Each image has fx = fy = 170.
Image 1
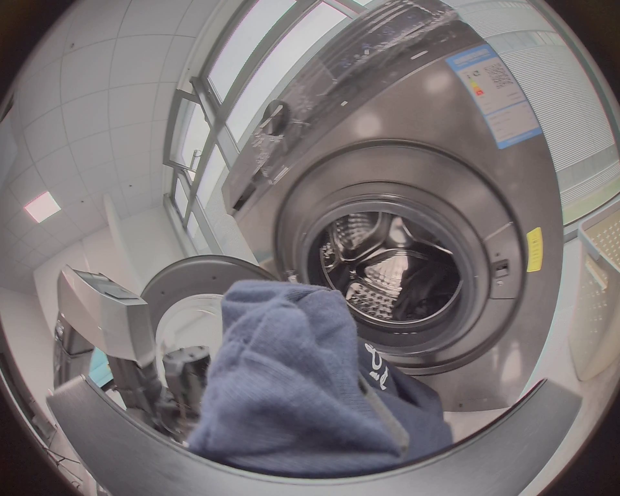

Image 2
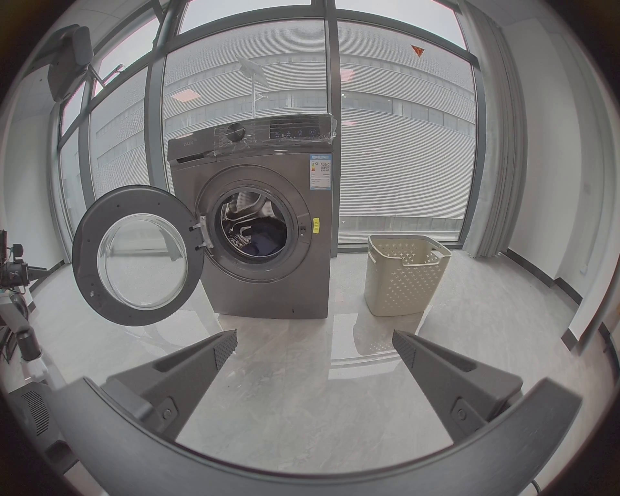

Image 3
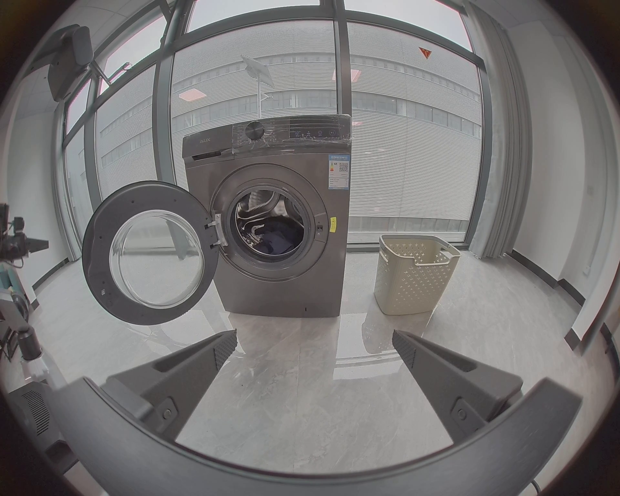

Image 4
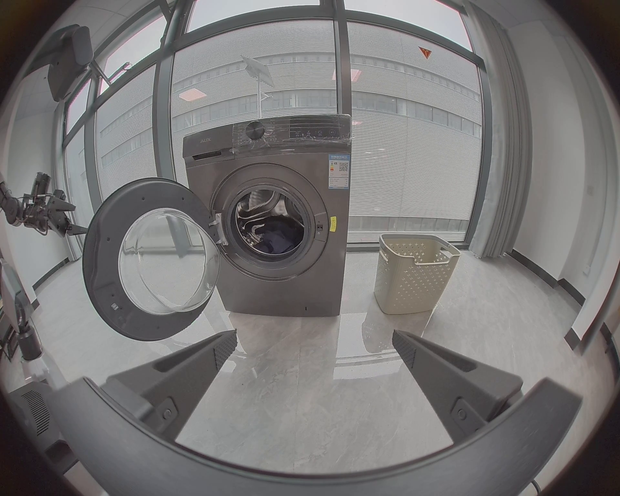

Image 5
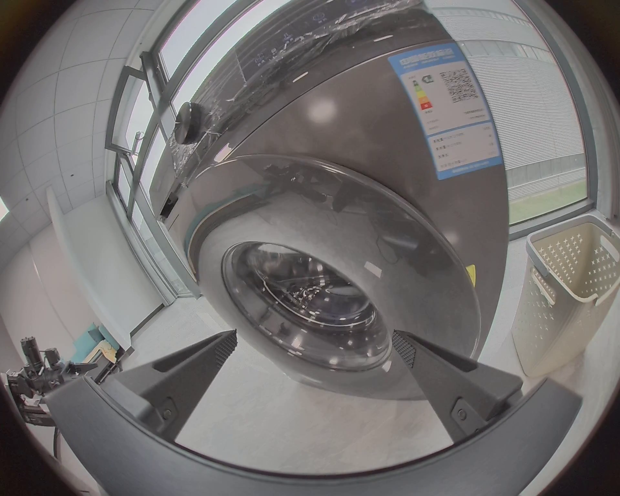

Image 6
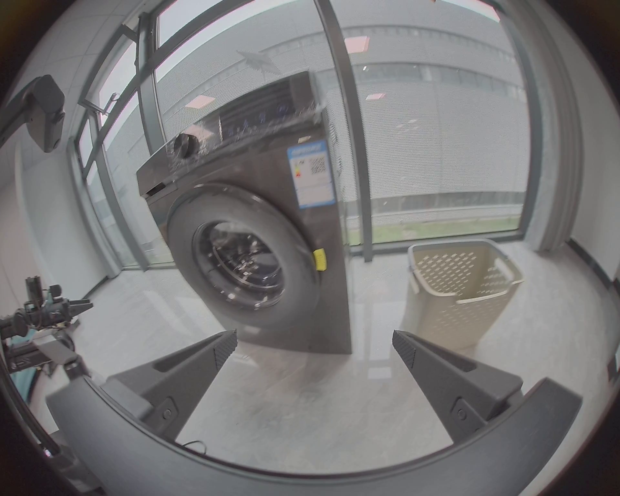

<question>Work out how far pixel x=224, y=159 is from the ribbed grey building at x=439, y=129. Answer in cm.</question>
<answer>Close to 109.5 cm.</answer>
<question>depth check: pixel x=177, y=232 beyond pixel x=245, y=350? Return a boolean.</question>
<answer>false</answer>
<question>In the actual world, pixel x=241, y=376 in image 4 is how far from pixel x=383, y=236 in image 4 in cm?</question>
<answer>Straight line: 90.5 cm.</answer>
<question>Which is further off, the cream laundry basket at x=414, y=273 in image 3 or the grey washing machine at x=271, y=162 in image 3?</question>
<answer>That would be the cream laundry basket.</answer>
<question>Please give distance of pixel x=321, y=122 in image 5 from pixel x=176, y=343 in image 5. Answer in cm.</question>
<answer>I'd say 204.4 cm.</answer>
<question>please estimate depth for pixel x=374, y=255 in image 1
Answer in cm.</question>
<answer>56.1 cm.</answer>
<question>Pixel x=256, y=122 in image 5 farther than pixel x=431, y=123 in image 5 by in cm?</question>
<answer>Depth difference is 4.8 cm.</answer>
